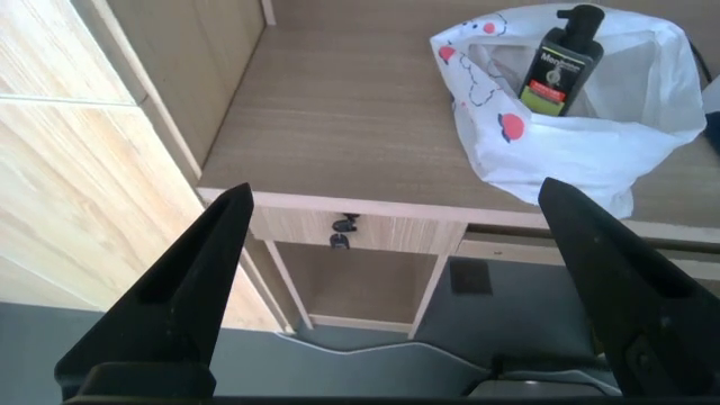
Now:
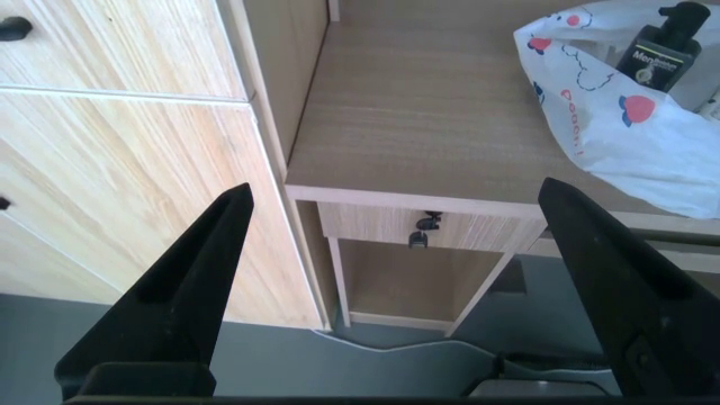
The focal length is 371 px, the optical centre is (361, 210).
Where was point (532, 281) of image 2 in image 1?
[497, 283]
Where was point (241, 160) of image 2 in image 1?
[149, 163]
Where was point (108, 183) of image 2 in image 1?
[27, 187]
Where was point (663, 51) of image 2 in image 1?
[566, 53]
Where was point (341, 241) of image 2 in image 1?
[277, 243]
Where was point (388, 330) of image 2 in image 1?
[351, 332]
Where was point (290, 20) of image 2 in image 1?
[199, 24]
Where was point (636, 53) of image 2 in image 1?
[543, 55]
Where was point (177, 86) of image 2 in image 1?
[63, 89]
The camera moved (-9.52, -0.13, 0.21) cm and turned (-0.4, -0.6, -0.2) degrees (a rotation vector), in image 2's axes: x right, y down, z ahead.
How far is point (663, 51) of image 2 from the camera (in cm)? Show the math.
Match in image 1: (566, 53)
Lens distortion: small
Corrected for the turn = (566, 53) rotated by (0.4, 0.6, 0.2) degrees = (572, 50)
Shift in x = 572 − 663 = -91 px
Pixels from centre = 572 − 361 = 211 px
Depth = (focal length × move right − pixels from centre × move ahead) ÷ shift = (371 × (-9.52) − 211 × 0.21) ÷ (-91) = (-3531.92 − 44.31) ÷ (-91) = -3576.23 ÷ (-91) = 39.3 cm
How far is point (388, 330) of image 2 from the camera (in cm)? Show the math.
Match in image 1: (351, 332)
Lens distortion: small
Corrected for the turn = (351, 332) rotated by (0.4, 0.6, 0.2) degrees = (354, 329)
Shift in x = 354 − 388 = -34 px
Pixels from centre = 354 − 361 = -7 px
Depth = (focal length × move right − pixels from centre × move ahead) ÷ shift = (371 × (-9.52) − (-7) × 0.21) ÷ (-34) = (-3531.92 − (-1.47)) ÷ (-34) = -3530.45 ÷ (-34) = 103.8 cm
